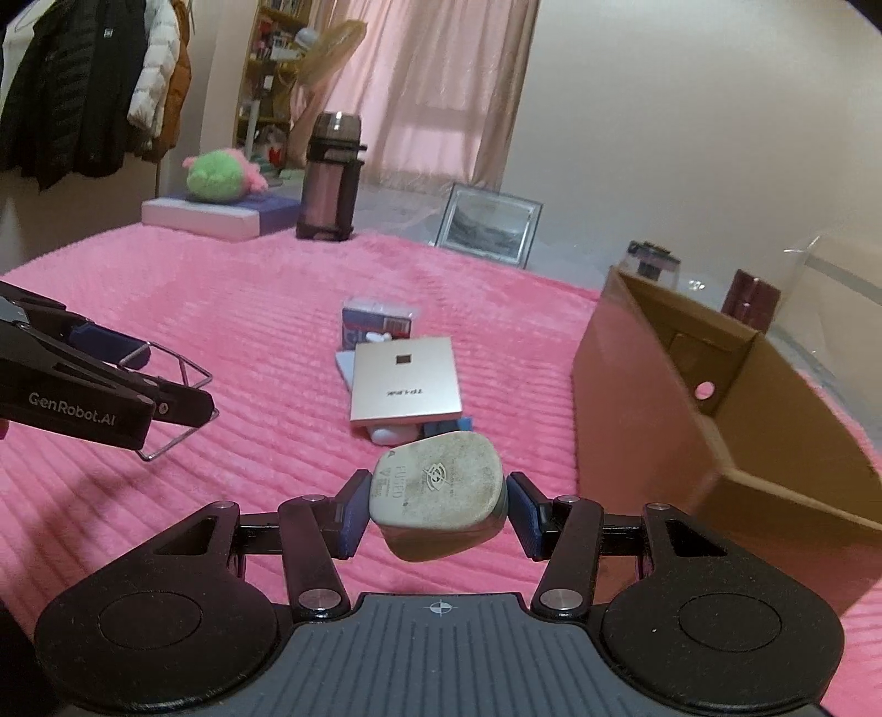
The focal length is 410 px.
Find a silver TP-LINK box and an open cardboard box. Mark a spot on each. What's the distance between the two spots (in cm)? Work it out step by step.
Silver TP-LINK box: at (405, 384), depth ~ 33.4 cm
Open cardboard box: at (717, 397), depth ~ 43.5 cm
Difference in the image plane ~ 37.7 cm
Depth difference = 43.5 - 33.4 = 10.1 cm
Total distance = sqrt(difference in the image plane**2 + depth difference**2) = sqrt(37.7**2 + 10.1**2) = 39.0 cm
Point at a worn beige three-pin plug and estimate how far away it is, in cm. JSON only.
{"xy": [439, 488], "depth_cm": 12.6}
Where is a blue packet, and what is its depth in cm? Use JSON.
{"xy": [375, 323], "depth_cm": 41.8}
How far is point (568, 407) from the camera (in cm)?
40.7
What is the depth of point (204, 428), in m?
0.285
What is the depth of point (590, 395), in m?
0.345
